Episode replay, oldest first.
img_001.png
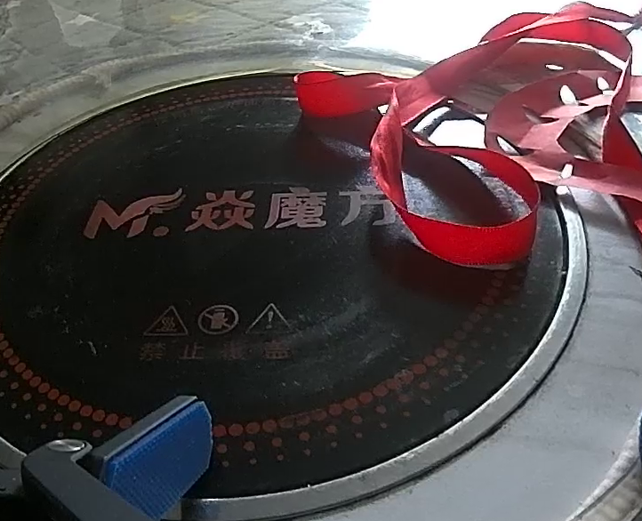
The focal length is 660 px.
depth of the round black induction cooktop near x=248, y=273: 204 millimetres.
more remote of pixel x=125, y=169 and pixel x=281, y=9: Pixel x=281, y=9.
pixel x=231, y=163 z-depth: 253 millimetres.
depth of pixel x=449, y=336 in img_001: 178 millimetres.
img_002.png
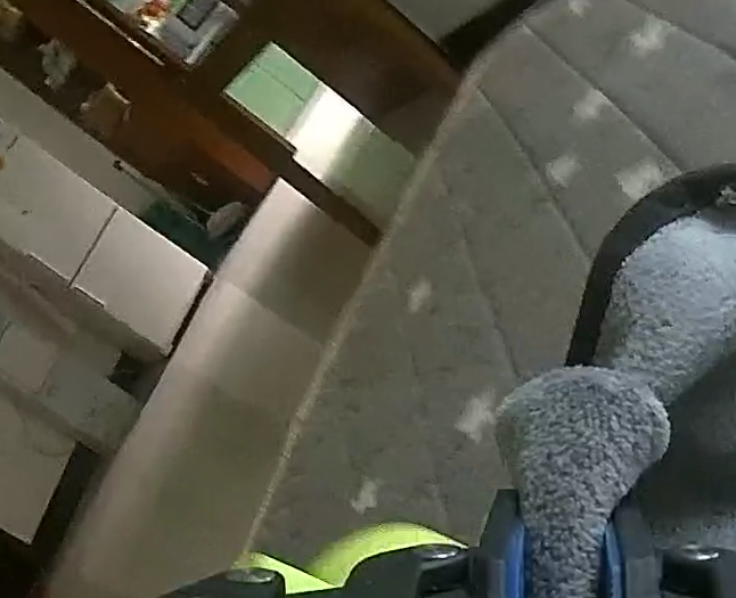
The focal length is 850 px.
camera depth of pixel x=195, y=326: 4081 millimetres.
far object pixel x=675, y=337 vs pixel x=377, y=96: Pixel x=377, y=96.
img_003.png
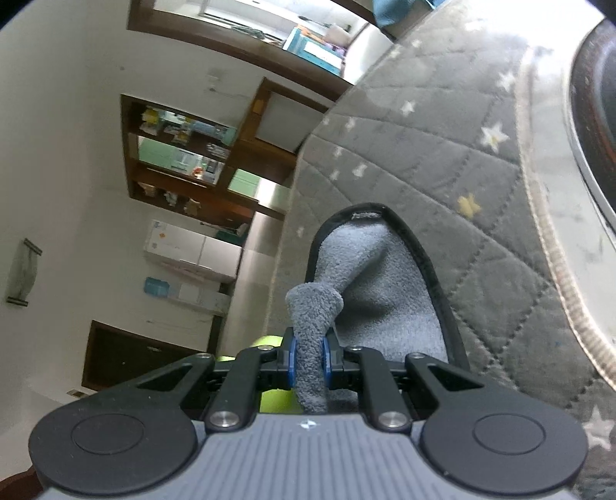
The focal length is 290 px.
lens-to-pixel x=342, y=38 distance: 2775 millimetres.
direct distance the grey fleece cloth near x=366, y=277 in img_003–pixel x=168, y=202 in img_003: 4408 millimetres.
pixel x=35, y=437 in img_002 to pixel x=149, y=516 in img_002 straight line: 1109 millimetres.
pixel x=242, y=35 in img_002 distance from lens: 2105 millimetres.
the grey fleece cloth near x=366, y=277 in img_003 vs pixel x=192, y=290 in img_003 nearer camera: The grey fleece cloth near x=366, y=277 in img_003.
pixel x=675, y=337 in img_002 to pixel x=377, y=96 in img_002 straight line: 3097 millimetres.
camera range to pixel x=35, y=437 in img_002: 4002 millimetres.
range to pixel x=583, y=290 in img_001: 187 millimetres.
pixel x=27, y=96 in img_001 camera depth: 317 millimetres.
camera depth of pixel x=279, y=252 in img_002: 3657 millimetres.
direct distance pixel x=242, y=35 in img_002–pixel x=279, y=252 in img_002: 1622 millimetres.
